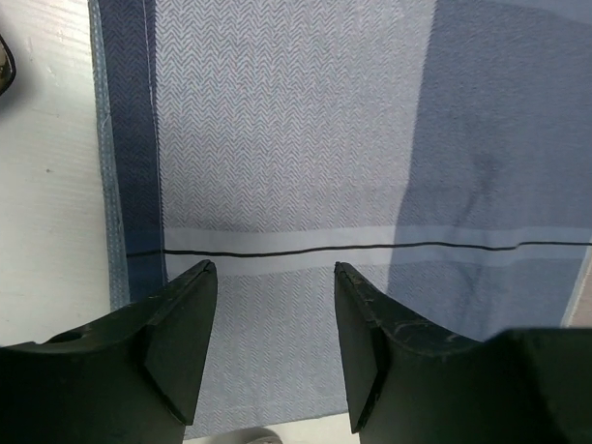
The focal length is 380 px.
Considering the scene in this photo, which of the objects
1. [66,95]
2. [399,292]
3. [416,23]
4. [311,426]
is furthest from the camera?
[311,426]

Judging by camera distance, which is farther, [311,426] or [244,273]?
[311,426]

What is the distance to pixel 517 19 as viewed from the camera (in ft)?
0.78

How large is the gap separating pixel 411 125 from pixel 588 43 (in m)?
0.14

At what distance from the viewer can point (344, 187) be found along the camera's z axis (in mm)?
240

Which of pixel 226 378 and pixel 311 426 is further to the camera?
pixel 311 426

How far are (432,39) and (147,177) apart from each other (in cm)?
18.3

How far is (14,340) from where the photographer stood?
0.21 metres

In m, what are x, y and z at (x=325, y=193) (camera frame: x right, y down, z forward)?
(0.018, -0.017, 0.238)

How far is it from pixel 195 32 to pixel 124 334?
0.16 m

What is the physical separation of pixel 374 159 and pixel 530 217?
0.15 metres

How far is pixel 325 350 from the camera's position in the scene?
279 millimetres

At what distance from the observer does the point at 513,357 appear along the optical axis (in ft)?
0.12

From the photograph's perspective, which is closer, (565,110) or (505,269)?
(565,110)

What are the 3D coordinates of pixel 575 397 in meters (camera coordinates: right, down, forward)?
(0.023, 0.014, 0.031)

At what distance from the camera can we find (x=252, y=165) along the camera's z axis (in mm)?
218

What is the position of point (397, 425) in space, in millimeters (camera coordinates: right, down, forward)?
(18, 35, 65)

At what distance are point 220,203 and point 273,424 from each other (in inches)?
7.16

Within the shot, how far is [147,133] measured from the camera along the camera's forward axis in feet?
0.64

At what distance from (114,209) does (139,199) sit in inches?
0.58

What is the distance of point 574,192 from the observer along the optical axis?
0.30 meters

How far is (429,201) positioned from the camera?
263 millimetres

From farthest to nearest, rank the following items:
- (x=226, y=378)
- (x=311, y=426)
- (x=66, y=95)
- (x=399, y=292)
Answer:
1. (x=311, y=426)
2. (x=399, y=292)
3. (x=226, y=378)
4. (x=66, y=95)
